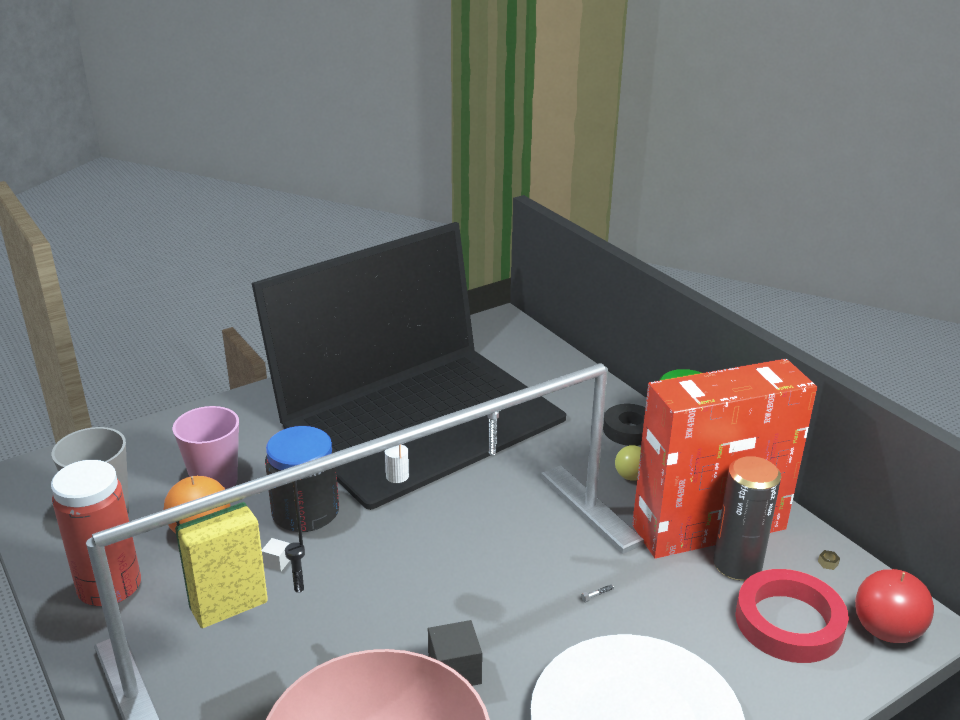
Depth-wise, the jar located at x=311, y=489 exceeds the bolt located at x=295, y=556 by 0.161 m.
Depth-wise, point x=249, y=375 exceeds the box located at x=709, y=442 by 1.572 m.
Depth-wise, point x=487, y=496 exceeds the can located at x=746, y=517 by 0.168 m.
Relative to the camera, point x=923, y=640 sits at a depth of 1.041 m.
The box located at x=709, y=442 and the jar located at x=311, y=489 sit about 0.436 m from each other.
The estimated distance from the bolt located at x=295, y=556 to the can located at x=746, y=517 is 0.461 m.
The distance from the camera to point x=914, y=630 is 1.003 m.
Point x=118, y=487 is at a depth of 1.031 m.
